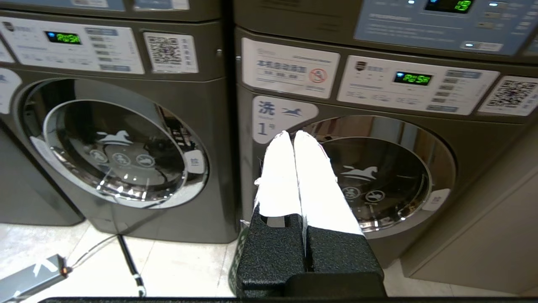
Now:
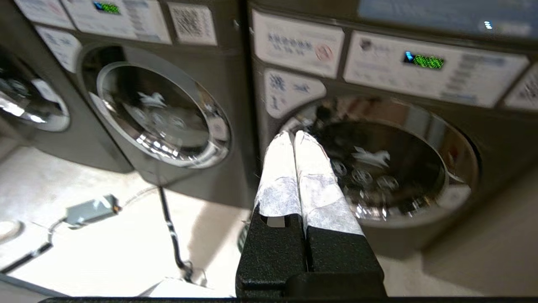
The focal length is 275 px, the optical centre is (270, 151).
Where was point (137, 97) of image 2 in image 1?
[94, 136]
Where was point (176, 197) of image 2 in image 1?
[139, 244]
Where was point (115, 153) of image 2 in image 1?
[57, 203]
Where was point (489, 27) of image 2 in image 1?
[469, 45]
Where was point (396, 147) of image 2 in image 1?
[384, 161]
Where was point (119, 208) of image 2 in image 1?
[69, 270]
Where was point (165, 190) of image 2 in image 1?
[126, 238]
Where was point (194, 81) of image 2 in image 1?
[169, 113]
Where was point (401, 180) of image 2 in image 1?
[387, 191]
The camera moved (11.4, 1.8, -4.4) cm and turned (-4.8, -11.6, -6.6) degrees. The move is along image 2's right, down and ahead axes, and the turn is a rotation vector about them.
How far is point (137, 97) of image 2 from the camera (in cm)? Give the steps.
In image 1: (94, 136)
Lens distortion: small
Without the rotation = (94, 136) rotated by (4.8, 11.6, 6.6) degrees = (167, 100)
Parallax in x = 167 - 137 = 30 px
Pixels from centre = 167 - 270 = -103 px
Depth = (focal length * move right - pixels from centre * move ahead) / parallax = (275 * 11.4 - (-103) * (-4.4)) / 30 = (3135 - 453.2) / 30 = 2681.8 / 30 = 89.4 cm
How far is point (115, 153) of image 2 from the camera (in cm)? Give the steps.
In image 1: (57, 203)
Lens distortion: small
Without the rotation = (57, 203) rotated by (4.8, 11.6, 6.6) degrees = (134, 156)
Parallax in x = 134 - 115 = 19 px
Pixels from centre = 134 - 270 = -136 px
Depth = (focal length * move right - pixels from centre * move ahead) / parallax = (275 * 11.4 - (-136) * (-4.4)) / 19 = (3135 - 598.4) / 19 = 2536.6 / 19 = 133.5 cm
